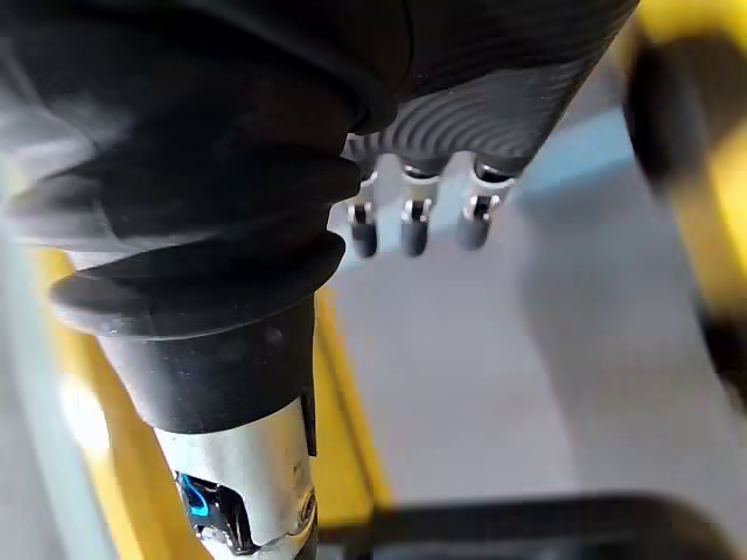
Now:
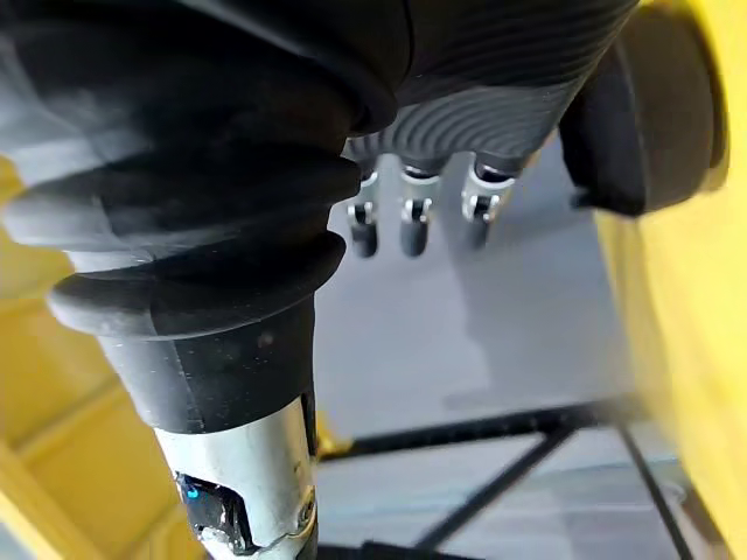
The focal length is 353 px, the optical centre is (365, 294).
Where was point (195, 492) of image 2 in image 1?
on the gripper
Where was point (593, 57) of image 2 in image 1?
on the gripper
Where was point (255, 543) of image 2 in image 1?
on the gripper
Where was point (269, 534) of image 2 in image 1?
on the gripper
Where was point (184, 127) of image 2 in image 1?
on the gripper
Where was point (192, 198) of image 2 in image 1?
on the gripper
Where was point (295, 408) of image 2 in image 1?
on the gripper
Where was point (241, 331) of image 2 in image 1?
on the gripper
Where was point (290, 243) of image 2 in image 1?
on the gripper
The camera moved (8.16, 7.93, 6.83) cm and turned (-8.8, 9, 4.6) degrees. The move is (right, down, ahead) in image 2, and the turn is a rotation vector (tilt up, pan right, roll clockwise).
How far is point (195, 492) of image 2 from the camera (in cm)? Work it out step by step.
Same point in image 1: it moves with the camera, so can't triangulate
Depth: about 7.8 cm
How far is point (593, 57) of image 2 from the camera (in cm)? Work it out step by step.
Same point in image 1: it moves with the camera, so can't triangulate
Depth: about 7.5 cm
